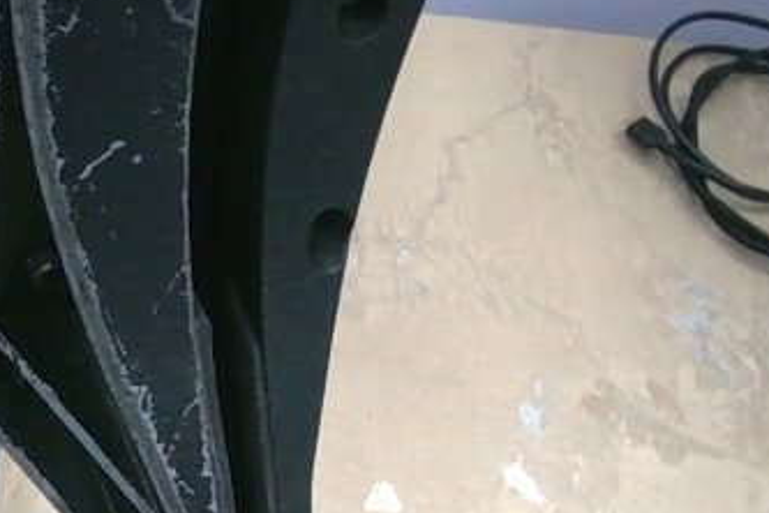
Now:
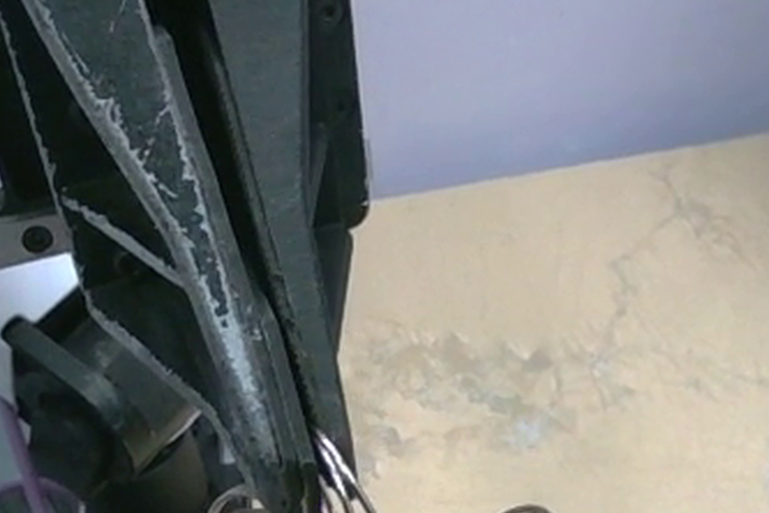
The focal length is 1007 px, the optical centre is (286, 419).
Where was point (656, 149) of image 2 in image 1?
[527, 18]
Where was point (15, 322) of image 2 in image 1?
out of view
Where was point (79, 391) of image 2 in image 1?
out of view
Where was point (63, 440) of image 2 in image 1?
out of view
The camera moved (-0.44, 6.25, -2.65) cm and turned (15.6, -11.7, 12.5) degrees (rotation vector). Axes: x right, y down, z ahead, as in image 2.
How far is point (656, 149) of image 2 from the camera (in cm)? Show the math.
Same point in image 1: (527, 18)
Lens distortion: small
With the camera's turn undone = (527, 18) rotated by (-15.6, 11.7, -12.5) degrees = (666, 232)
Parallax in y = 232 - 149 = 83 px
Pixels from centre = 232 - 419 = -187 px
Depth = (focal length * move down - pixels from centre * move ahead) / parallax = (1007 * 6.25 - (-187) * (-2.65)) / 83 = (6293.75 - 495.55) / 83 = 5798.2 / 83 = 69.9 cm
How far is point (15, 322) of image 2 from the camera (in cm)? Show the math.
Same point in image 1: out of view, so can't triangulate
Depth by eye ≈ 41.3 cm
